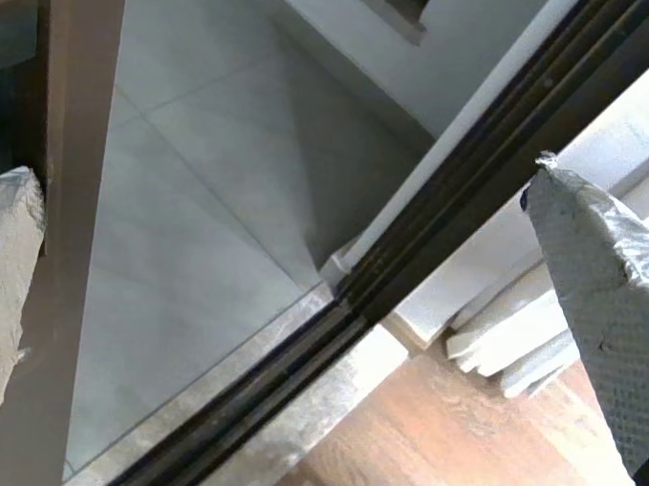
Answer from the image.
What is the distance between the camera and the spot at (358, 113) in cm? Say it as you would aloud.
One hundred seventy-three centimetres.

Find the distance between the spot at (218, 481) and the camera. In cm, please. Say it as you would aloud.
One hundred eight centimetres.

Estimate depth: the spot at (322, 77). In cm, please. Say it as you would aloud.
One hundred seventy-five centimetres.

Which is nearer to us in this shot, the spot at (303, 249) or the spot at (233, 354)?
The spot at (233, 354).

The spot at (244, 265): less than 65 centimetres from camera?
No.

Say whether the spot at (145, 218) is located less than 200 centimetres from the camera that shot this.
Yes.

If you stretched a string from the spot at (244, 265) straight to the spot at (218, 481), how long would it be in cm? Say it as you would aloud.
Forty-six centimetres.

